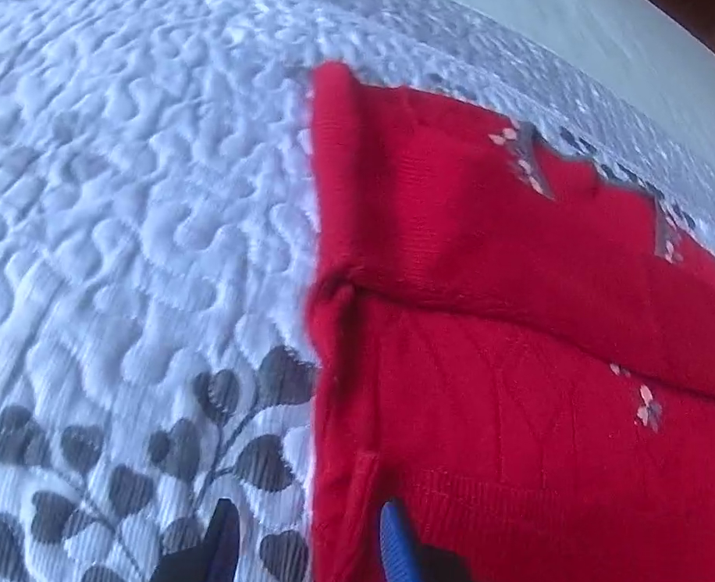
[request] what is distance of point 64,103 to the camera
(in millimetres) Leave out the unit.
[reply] 216
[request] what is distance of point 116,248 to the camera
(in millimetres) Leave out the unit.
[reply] 185
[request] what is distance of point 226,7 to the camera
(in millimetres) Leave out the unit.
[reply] 314
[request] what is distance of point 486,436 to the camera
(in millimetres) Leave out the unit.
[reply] 198
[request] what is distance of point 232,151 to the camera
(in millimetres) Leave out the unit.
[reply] 238
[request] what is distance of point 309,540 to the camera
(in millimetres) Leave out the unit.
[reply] 151
